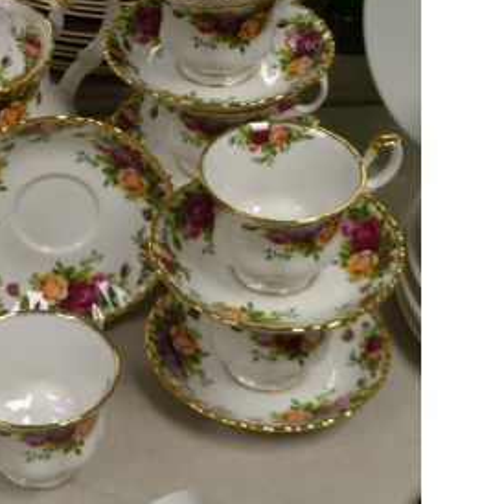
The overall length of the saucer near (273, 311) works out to 0.14 m.
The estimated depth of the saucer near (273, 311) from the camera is 1.15 m.
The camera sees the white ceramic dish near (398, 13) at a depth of 1.27 m.
